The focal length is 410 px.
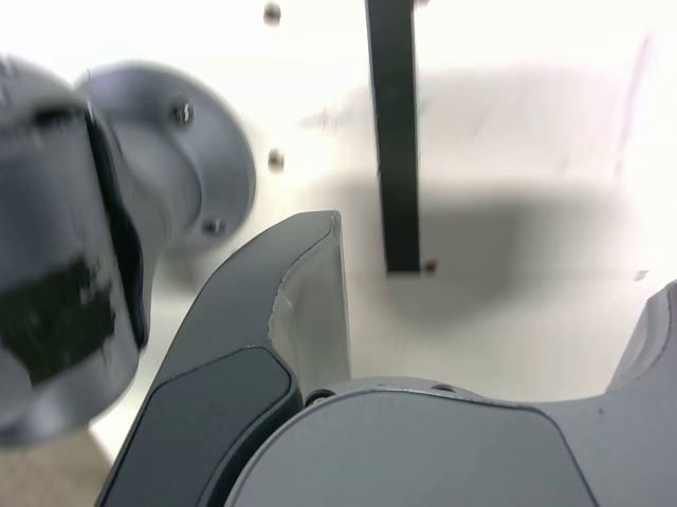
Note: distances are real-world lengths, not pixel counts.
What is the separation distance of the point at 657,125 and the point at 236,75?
193mm

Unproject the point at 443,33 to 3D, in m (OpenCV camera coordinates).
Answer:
(0.046, -0.095, 0.175)

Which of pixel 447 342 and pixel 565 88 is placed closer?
pixel 565 88

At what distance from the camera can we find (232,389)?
0.225 ft

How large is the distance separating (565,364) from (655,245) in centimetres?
9.1

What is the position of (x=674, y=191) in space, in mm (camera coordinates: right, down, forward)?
(162, -30, 196)

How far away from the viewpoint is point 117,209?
0.151 meters

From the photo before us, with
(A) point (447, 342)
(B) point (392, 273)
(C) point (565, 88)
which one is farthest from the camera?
(A) point (447, 342)

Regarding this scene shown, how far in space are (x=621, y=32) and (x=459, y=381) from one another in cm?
21.3

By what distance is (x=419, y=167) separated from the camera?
0.680ft

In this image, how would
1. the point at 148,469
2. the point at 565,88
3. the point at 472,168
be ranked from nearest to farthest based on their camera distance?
the point at 148,469 < the point at 565,88 < the point at 472,168

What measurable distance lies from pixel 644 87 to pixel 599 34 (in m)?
0.031

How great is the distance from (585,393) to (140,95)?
1.045ft

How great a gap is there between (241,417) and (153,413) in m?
0.015

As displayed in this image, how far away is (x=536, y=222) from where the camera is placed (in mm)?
214

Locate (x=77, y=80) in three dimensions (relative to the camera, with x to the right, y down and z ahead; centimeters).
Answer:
(-13.1, -8.8, 20.8)

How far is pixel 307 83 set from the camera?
0.635ft

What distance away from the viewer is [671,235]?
20.7 cm

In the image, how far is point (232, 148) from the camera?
20.9 cm

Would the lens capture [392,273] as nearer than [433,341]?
Yes

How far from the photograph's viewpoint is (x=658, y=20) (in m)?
0.163

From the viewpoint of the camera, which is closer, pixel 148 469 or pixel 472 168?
pixel 148 469

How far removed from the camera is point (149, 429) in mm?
65
